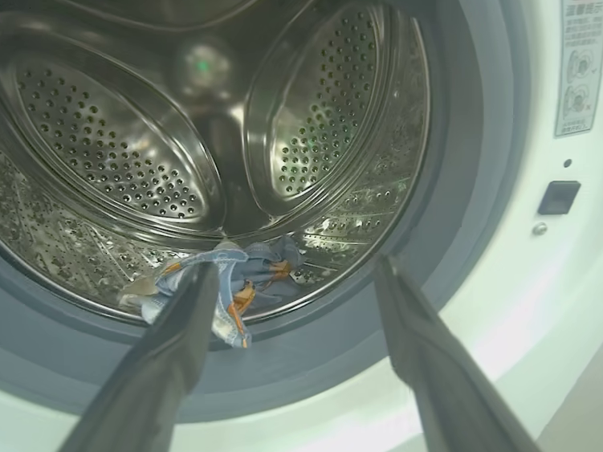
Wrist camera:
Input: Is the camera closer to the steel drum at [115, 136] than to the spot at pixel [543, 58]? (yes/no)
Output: No
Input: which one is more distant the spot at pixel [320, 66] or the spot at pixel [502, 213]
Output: spot at pixel [320, 66]
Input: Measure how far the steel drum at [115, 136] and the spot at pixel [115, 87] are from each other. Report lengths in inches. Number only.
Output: 2.4
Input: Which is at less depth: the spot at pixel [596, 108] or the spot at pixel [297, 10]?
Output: spot at pixel [596, 108]
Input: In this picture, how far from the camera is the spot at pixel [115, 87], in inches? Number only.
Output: 18.9
